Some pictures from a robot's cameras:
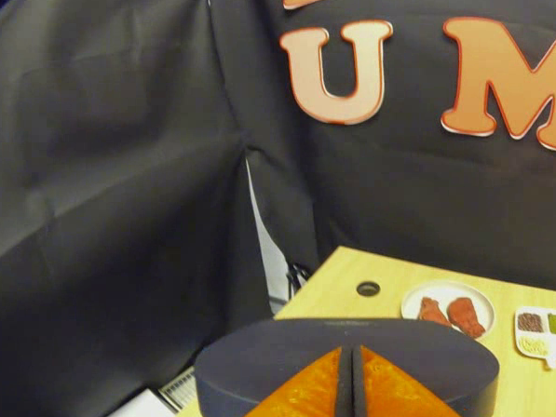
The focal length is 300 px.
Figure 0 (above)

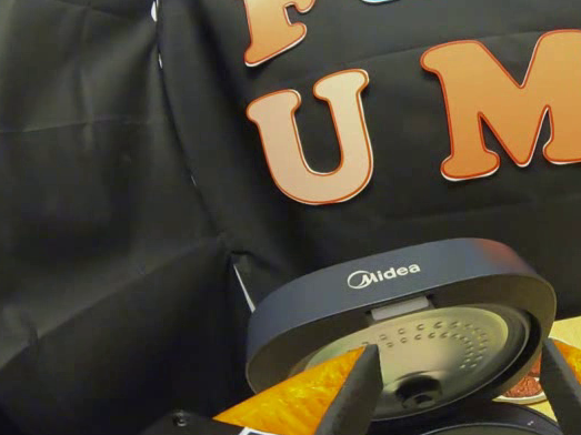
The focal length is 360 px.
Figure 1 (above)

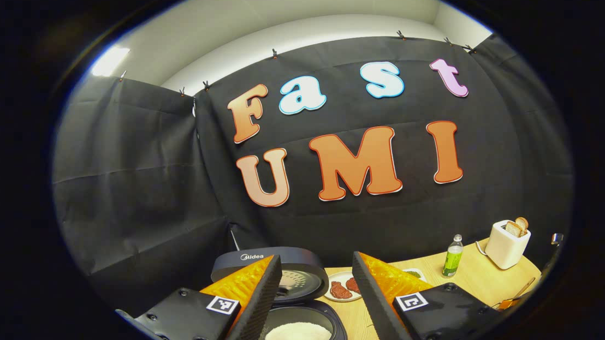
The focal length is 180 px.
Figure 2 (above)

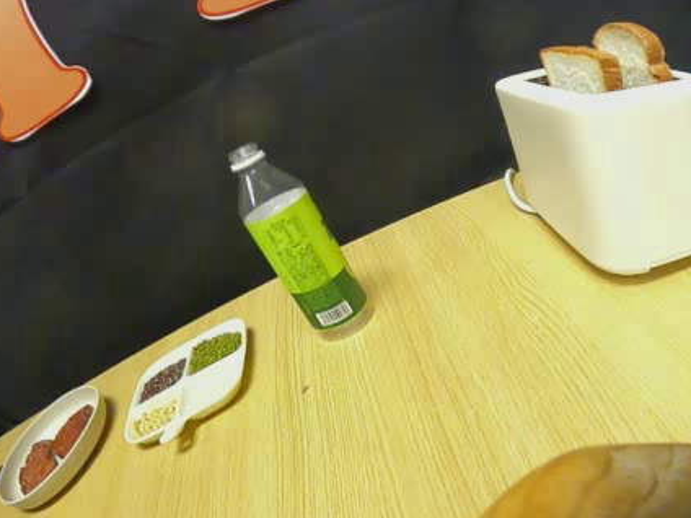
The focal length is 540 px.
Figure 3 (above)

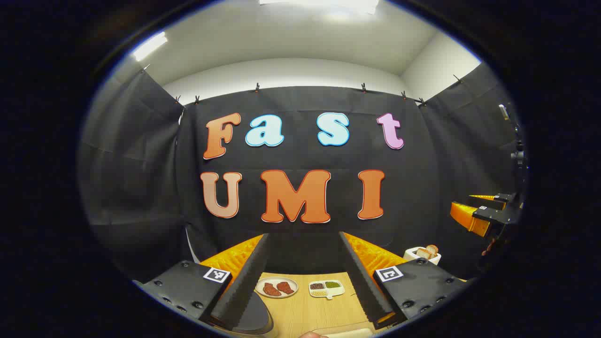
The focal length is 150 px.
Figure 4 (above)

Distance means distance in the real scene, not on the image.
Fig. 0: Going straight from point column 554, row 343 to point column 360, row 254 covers 55.7 cm.
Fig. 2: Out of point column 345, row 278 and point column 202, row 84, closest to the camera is point column 345, row 278.
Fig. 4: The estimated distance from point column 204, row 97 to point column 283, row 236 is 143.6 cm.
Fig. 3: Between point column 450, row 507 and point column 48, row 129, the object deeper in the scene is point column 48, row 129.
